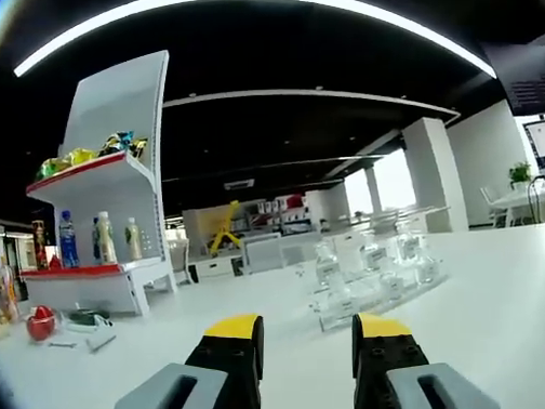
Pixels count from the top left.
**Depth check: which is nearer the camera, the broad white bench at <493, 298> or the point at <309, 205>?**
The broad white bench at <493, 298>

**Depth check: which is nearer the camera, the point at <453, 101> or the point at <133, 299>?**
The point at <133, 299>

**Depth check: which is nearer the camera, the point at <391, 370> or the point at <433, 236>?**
The point at <391, 370>

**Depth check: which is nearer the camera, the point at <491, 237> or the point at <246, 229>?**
The point at <491, 237>

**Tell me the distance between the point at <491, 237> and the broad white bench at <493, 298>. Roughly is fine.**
538 millimeters

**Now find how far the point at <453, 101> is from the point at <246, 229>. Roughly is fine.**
5662 millimeters

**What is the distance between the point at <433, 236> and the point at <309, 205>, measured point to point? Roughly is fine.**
4778 millimeters

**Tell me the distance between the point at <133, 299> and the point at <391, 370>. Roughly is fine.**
756 millimeters

